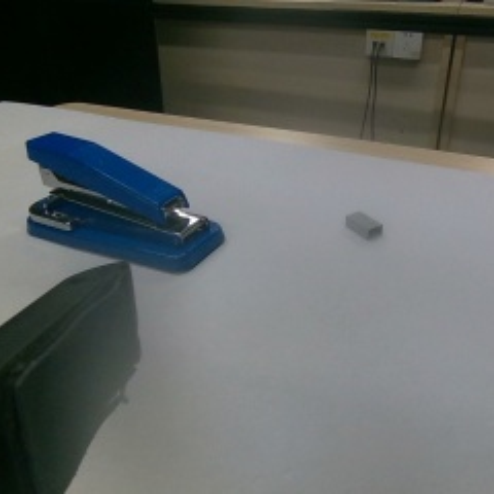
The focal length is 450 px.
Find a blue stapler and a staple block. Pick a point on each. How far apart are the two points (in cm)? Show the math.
Blue stapler: pixel (114, 213), depth ≈ 27.7 cm
Staple block: pixel (363, 223), depth ≈ 29.8 cm
Offset across the image ≈ 15.7 cm
Depth offset = 29.8 - 27.7 = 2.1 cm
Total distance = √(offset across the image² + depth offset²) = √(15.7² + 2.1²) = 15.8 cm
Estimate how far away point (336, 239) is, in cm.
29.4
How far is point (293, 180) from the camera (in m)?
0.375
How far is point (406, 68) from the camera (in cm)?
139.4
